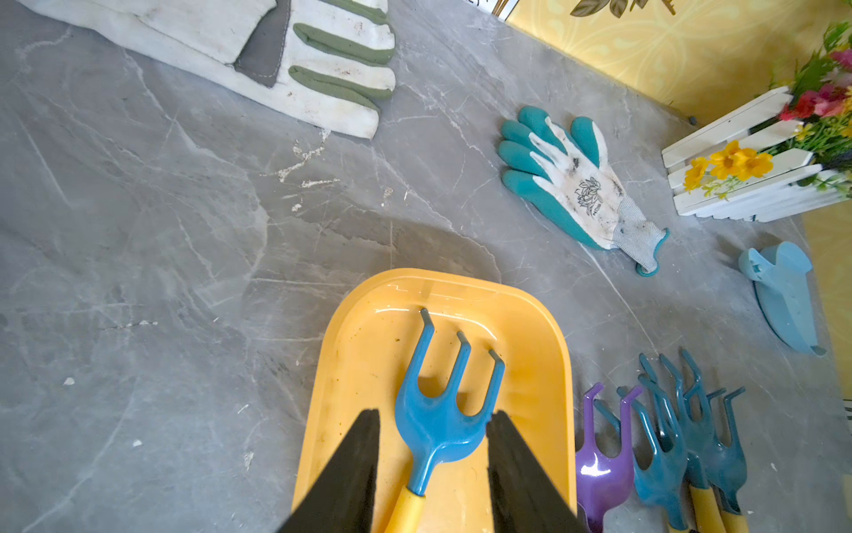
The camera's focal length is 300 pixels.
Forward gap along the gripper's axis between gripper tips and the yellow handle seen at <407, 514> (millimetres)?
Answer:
39
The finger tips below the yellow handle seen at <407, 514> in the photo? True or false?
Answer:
false
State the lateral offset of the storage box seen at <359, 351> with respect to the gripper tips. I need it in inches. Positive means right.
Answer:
-2.0
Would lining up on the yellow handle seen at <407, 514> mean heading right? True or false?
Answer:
false
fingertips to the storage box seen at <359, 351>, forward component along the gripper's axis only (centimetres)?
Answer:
10.8
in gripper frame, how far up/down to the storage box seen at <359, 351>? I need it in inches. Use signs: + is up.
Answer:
-2.8
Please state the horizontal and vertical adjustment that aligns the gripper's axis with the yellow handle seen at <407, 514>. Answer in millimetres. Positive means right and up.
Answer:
(-14, -137)
